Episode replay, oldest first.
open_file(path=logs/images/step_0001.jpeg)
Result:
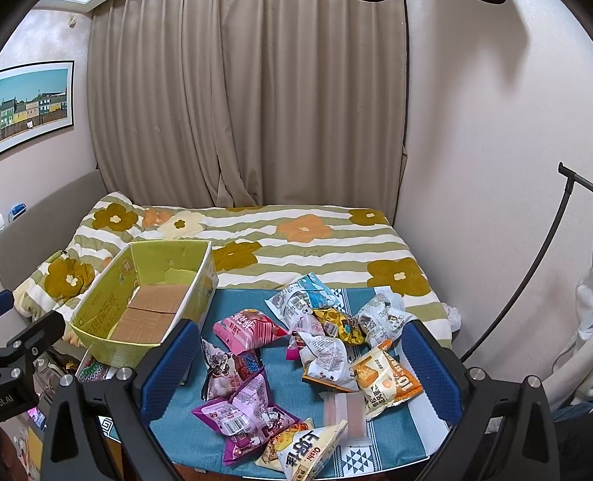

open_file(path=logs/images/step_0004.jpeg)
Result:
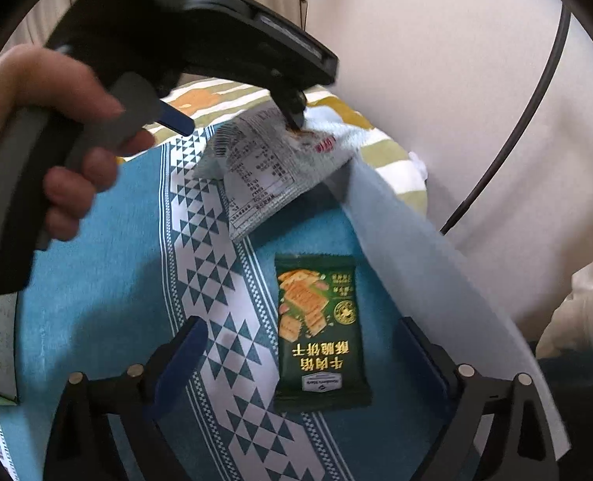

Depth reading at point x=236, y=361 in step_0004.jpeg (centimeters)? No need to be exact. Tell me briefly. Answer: Around 12 cm.
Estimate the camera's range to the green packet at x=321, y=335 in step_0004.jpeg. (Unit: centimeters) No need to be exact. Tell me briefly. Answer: Maybe 13 cm.
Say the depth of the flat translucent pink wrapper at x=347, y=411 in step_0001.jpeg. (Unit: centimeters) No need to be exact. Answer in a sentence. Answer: The camera is 29 cm from the flat translucent pink wrapper at x=347, y=411 in step_0001.jpeg.
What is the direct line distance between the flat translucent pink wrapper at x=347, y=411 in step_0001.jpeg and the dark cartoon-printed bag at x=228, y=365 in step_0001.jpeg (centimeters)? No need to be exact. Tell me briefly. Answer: roughly 19 cm
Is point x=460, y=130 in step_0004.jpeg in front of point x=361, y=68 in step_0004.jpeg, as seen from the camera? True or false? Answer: true
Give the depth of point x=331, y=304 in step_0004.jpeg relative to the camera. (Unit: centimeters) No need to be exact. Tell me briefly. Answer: Approximately 14 cm.
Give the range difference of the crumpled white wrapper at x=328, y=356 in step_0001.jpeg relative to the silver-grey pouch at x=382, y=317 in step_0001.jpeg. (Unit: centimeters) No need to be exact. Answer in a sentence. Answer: Depth difference is -7 cm.
